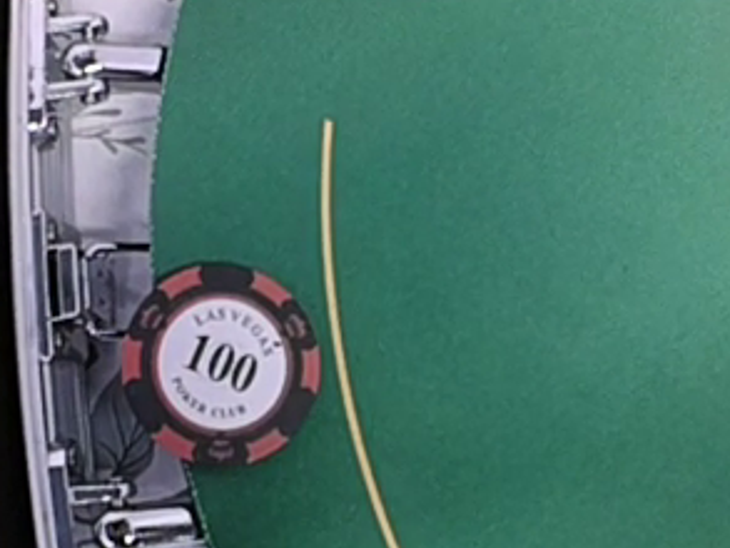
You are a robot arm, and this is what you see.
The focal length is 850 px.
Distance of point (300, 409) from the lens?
Roughly 16.8 cm

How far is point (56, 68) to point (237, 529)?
Roughly 10.1 cm

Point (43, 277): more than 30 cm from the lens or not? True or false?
False

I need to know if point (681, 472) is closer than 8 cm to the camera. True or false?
False

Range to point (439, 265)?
Roughly 18.1 cm

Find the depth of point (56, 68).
Roughly 16.5 cm

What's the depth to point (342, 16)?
Roughly 18.8 cm

